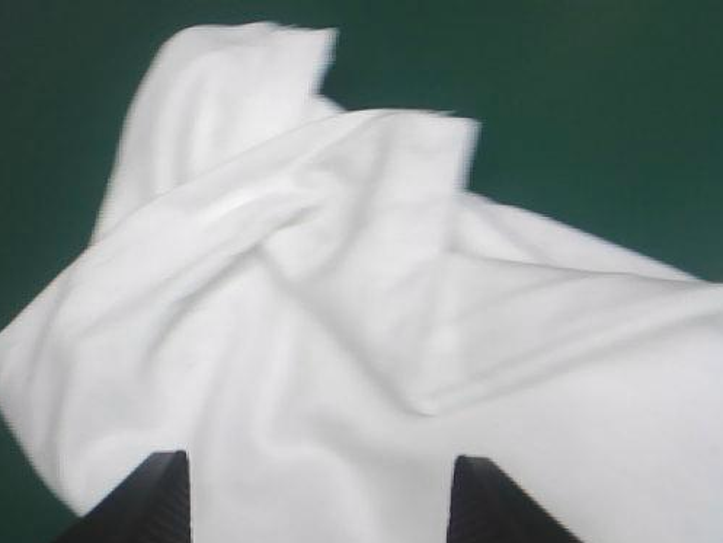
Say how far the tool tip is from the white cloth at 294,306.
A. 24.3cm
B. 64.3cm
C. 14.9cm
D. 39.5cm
C
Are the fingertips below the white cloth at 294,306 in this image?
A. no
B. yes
B
